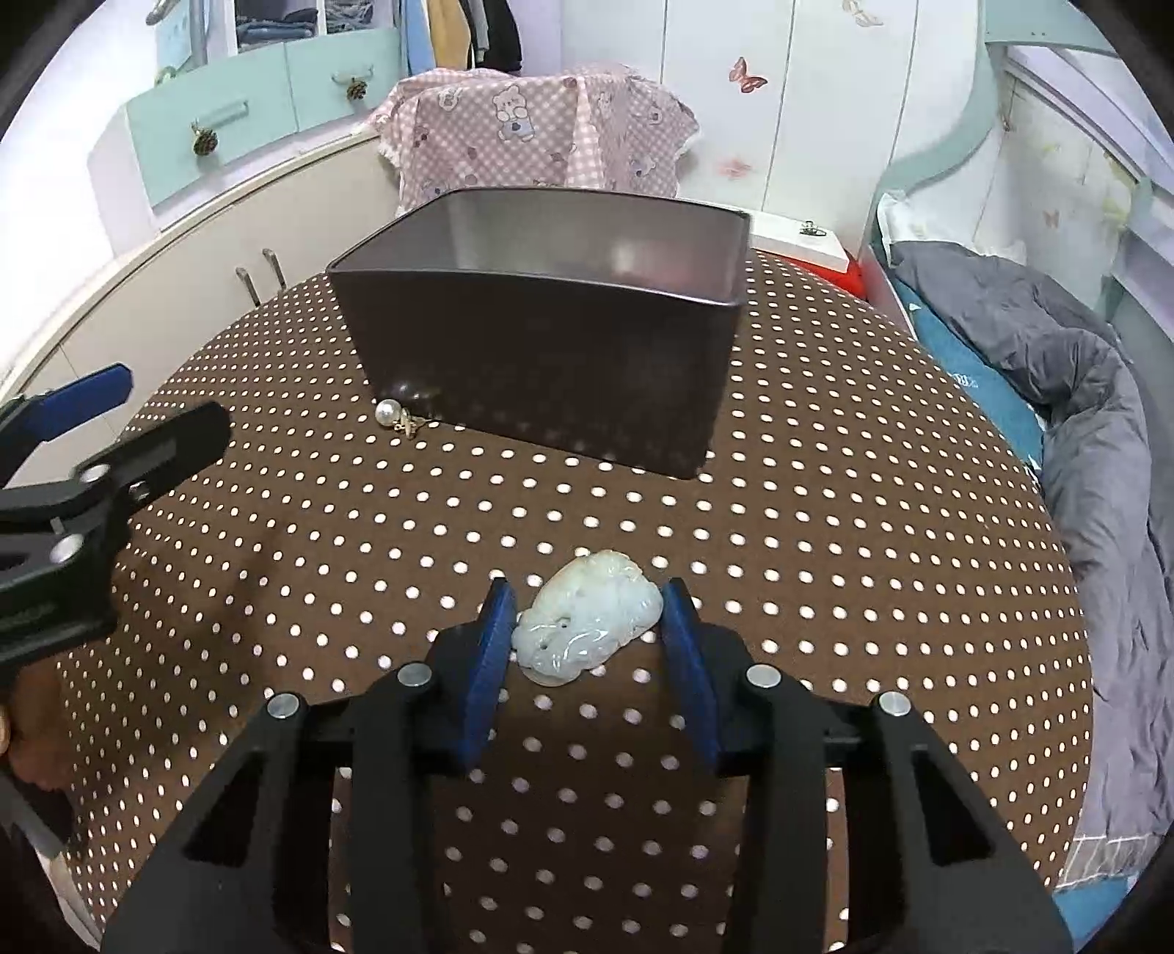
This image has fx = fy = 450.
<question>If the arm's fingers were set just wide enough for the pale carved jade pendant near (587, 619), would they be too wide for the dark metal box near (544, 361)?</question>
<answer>no</answer>
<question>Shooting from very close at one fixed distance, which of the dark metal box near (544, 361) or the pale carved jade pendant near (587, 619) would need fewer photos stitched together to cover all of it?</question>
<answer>the pale carved jade pendant</answer>
